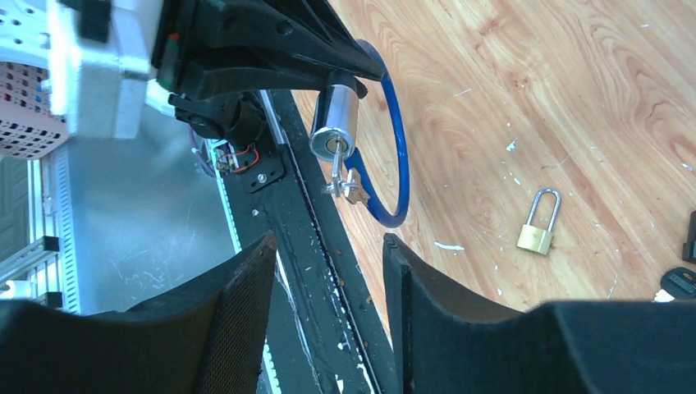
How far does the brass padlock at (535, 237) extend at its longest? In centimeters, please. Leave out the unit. 7.3
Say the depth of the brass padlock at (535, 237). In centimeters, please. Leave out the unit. 37.0
